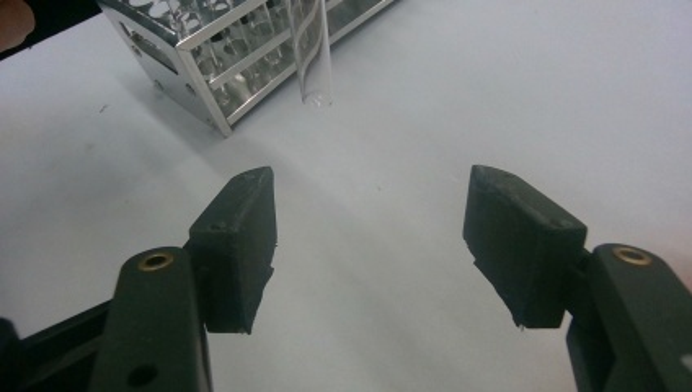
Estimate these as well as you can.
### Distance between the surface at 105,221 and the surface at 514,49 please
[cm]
30.7 centimeters

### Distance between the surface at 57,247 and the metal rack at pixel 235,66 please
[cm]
15.5 centimeters

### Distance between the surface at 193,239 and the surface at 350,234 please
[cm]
12.8 centimeters

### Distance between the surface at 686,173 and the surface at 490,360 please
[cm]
15.2 centimeters

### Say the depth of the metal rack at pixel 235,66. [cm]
22.3 centimeters

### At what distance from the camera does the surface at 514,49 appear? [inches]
10.4 inches

